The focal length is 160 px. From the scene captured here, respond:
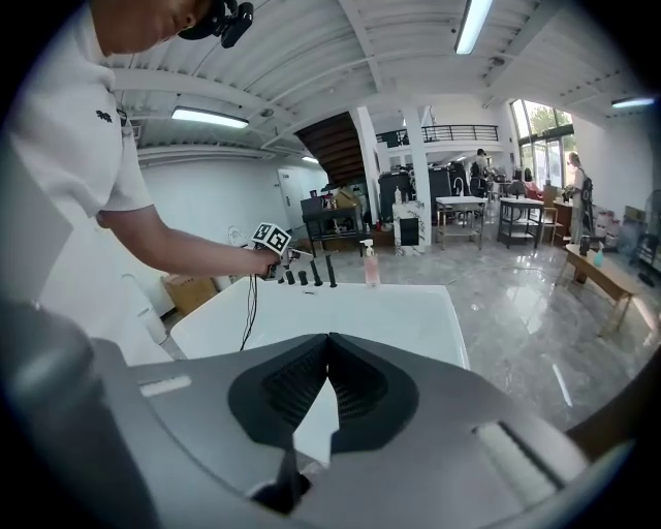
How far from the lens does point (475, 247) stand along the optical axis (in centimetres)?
203.6

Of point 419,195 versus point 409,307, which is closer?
point 409,307

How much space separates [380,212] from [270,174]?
10.656 feet

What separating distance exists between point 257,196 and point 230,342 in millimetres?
3820

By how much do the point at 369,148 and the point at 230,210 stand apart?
321.1cm

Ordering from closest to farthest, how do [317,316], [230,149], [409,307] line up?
[409,307] → [317,316] → [230,149]

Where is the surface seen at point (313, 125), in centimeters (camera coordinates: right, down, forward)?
(-36.1, -275.6, 265.1)

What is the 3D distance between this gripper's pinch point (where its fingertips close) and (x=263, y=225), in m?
0.397

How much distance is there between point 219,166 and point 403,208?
371.1cm

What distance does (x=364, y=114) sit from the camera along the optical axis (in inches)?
110.81

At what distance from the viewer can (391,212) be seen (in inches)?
108.72

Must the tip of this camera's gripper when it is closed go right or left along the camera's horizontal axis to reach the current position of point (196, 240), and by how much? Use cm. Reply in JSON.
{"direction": "left", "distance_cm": 29.2}

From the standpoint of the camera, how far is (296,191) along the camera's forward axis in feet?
16.547

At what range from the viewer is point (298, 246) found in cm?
352.1

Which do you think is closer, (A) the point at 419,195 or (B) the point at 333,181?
(A) the point at 419,195

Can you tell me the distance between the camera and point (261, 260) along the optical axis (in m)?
0.410

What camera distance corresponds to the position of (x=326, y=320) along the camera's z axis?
0.770 metres

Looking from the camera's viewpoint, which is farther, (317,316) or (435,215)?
(435,215)

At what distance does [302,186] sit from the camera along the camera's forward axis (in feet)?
17.329

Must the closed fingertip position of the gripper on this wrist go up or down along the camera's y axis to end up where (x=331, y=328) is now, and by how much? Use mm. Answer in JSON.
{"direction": "down", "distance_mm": 293}

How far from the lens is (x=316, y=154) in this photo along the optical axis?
360.2 centimetres

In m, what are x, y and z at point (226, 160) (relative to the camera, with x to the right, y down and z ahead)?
(-2.338, -2.201, 2.786)

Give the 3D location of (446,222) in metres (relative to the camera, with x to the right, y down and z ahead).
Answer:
(2.198, -0.683, 2.536)

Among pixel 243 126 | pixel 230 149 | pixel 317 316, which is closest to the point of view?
pixel 317 316

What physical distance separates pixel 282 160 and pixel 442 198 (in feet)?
14.966

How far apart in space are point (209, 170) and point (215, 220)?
1059mm

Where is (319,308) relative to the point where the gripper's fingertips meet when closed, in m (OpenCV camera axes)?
(-0.053, 0.214, 0.706)
